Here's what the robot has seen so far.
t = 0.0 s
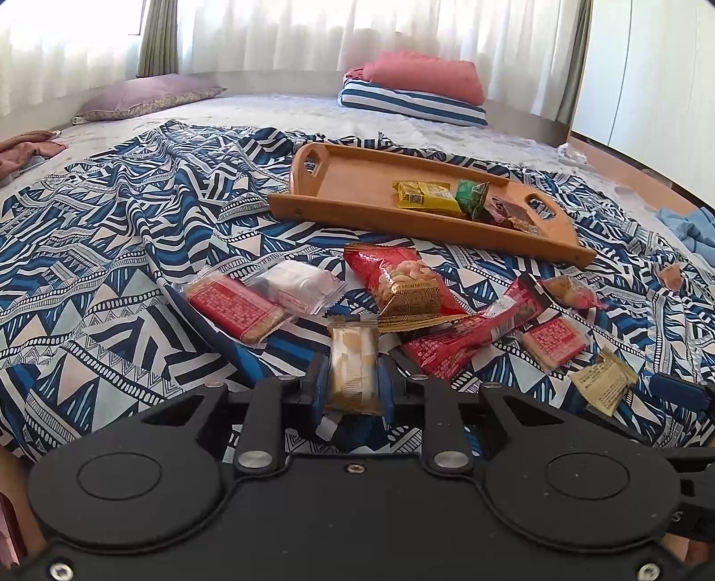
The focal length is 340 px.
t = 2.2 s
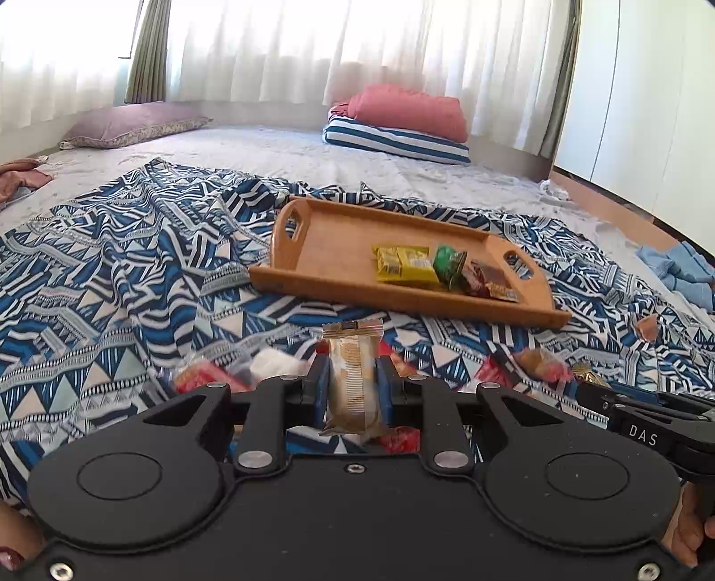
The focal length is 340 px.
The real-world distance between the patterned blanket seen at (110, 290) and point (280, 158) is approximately 0.754m.
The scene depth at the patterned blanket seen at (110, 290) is 0.276m.
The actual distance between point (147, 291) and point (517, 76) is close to 2.007m.
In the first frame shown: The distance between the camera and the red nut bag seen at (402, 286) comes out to 0.196m.
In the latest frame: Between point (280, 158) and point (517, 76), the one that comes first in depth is point (280, 158).
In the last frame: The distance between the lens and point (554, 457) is 0.055m.
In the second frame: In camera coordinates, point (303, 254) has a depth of 0.408m.
